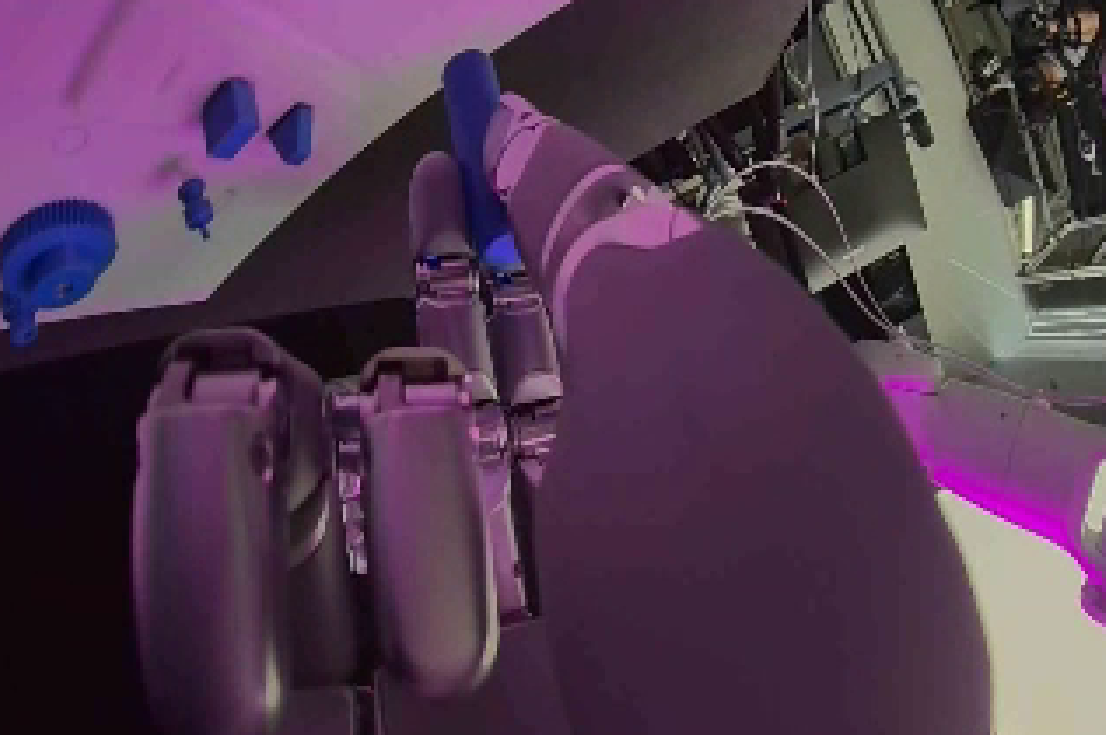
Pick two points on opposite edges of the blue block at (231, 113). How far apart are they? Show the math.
Physical span ~ 2.4 cm
Endpoints: (231, 78), (231, 155)
Span in the image = 155 - 78 = 77 px
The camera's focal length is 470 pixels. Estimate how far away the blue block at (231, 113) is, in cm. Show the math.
Depth = focal length * physical span / span in the image = 470 * 2.4 / 77 = 14.6 cm
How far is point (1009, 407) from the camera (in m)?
0.330
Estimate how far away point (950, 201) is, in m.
2.504
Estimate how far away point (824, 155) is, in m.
1.396
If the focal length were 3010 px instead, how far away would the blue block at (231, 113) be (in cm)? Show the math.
Depth = focal length * physical span / span in the image = 3010 * 2.4 / 77 = 93.8 cm
